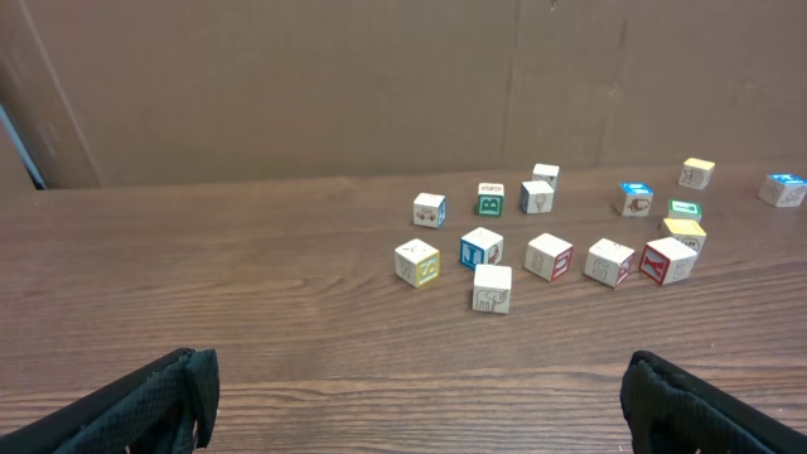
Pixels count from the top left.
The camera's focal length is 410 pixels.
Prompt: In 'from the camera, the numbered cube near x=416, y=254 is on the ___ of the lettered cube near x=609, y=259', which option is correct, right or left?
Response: left

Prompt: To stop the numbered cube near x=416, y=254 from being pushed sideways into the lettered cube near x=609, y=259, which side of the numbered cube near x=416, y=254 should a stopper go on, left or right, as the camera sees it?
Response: right

